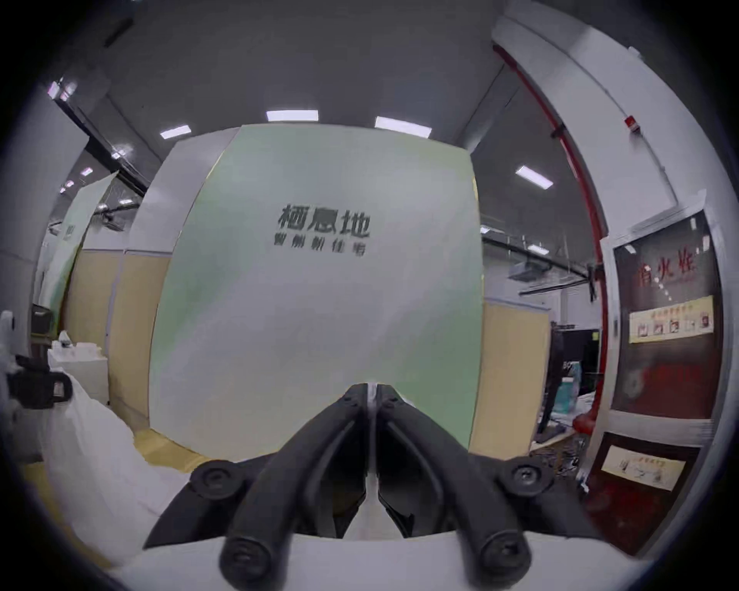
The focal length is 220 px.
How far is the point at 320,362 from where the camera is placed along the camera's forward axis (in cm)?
58.3

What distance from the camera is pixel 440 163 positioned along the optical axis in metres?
0.797

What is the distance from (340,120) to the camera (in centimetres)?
369.3

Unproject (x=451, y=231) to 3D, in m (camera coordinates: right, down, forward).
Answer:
(0.290, -0.230, 0.724)

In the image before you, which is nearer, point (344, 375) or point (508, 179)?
point (344, 375)

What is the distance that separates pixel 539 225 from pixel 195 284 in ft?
24.509

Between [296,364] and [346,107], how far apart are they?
4843mm

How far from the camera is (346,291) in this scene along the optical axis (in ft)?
2.089

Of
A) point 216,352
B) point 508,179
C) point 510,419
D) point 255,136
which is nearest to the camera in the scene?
point 216,352

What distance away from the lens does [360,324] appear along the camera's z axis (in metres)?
0.619

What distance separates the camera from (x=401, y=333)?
62.6 cm

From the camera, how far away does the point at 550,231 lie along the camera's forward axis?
5092 mm

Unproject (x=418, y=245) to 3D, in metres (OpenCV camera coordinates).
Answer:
(0.159, -0.166, 0.696)

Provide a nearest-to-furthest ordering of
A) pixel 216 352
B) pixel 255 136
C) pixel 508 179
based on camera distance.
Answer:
pixel 216 352
pixel 255 136
pixel 508 179

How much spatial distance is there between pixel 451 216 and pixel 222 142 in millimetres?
1100

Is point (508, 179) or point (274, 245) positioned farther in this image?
point (508, 179)

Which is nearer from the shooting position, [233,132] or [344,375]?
[344,375]

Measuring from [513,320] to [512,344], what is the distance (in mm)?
90

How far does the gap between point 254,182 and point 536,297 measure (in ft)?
29.840

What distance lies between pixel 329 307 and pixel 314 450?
1.872 ft

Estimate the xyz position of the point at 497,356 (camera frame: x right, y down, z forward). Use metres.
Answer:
(0.447, 0.212, 0.665)

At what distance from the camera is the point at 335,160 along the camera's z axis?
741 mm

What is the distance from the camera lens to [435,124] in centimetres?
349.1
